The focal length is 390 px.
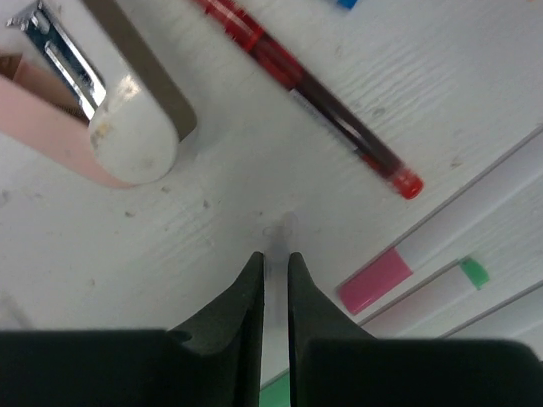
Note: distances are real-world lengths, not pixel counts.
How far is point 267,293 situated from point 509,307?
0.346 feet

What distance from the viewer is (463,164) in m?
0.14

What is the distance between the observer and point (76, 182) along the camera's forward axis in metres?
0.15

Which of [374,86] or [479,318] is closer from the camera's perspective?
[374,86]

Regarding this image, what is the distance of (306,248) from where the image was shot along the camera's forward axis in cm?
15.5

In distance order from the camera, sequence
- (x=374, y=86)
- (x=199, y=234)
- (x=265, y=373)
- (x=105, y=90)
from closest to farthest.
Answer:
1. (x=105, y=90)
2. (x=374, y=86)
3. (x=199, y=234)
4. (x=265, y=373)

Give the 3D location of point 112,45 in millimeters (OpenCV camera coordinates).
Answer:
(-41, -41, 105)

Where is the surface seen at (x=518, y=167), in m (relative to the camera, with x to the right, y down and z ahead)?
(0.091, -0.013, 0.138)

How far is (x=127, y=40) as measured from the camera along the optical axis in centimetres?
11.4

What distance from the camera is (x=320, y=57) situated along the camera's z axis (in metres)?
0.13

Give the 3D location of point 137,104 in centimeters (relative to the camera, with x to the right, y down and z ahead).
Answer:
(-3.7, -2.7, 11.0)

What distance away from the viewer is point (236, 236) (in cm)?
15.4

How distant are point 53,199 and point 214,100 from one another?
7.2 cm

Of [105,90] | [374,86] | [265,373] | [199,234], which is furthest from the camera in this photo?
[265,373]

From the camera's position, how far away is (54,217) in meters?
0.15

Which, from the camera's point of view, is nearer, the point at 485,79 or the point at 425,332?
the point at 485,79

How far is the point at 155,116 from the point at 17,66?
4.6cm

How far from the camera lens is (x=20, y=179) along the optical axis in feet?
0.48

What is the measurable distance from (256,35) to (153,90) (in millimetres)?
36

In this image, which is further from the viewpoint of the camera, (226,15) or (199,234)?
(199,234)

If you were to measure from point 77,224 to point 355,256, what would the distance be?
0.11 m

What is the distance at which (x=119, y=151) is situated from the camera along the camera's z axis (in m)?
0.12

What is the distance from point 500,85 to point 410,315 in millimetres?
95
